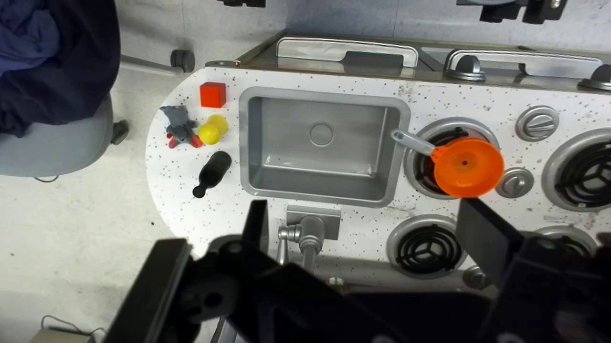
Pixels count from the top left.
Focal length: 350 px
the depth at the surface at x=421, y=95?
approximately 48.9 cm

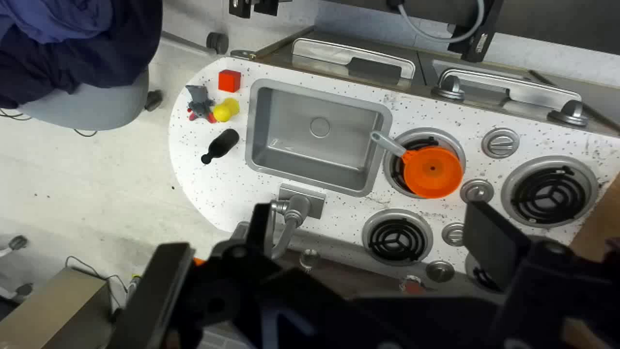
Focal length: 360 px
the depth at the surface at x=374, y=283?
approximately 69.8 cm

